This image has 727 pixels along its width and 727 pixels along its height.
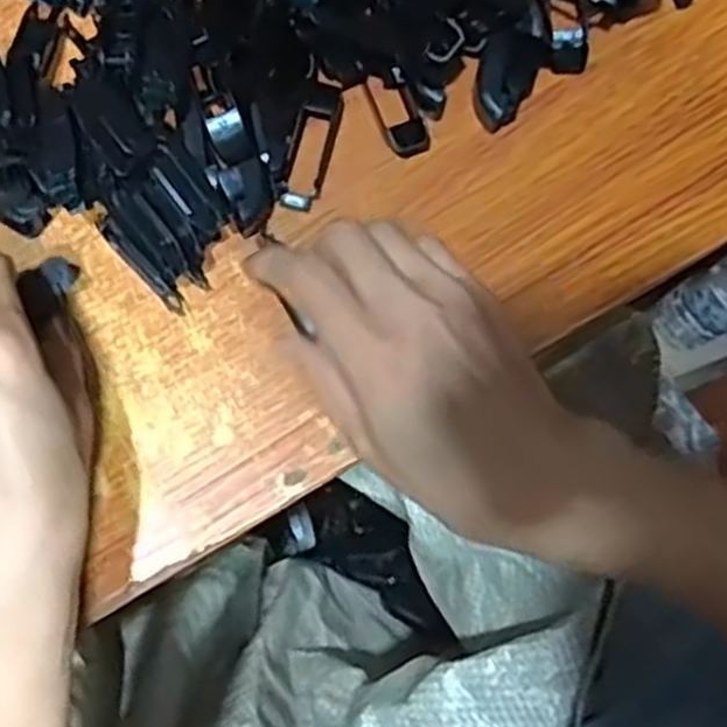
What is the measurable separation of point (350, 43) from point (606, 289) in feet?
0.460

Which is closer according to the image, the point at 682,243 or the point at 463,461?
the point at 463,461

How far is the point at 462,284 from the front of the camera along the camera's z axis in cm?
31.6

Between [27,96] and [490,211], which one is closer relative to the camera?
[27,96]

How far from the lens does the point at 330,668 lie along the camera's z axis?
1.808 feet

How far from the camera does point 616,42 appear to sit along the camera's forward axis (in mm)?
388

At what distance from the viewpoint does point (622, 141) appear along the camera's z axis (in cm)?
38.0

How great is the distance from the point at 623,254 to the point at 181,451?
19.0cm

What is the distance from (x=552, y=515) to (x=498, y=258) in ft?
0.361

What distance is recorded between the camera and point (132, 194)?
333 millimetres

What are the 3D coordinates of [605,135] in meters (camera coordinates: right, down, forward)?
(0.098, -0.095, 0.380)

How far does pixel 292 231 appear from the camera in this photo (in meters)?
0.360

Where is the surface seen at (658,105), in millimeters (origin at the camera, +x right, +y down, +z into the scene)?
(121, -109, 383)

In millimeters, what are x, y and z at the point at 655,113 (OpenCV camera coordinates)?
(119, -105, 382)

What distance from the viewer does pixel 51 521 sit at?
268mm

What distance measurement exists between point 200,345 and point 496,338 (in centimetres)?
11.5

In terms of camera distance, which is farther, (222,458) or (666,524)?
(222,458)

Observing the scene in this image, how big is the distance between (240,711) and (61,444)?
9.86 inches

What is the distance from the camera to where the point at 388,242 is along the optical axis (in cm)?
32.6

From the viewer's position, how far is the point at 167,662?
1.667ft

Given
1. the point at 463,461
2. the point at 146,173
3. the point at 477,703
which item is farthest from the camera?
the point at 477,703

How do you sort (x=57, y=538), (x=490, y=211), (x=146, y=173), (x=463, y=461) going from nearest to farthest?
(x=57, y=538) → (x=463, y=461) → (x=146, y=173) → (x=490, y=211)

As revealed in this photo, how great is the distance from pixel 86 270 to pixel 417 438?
15.2cm
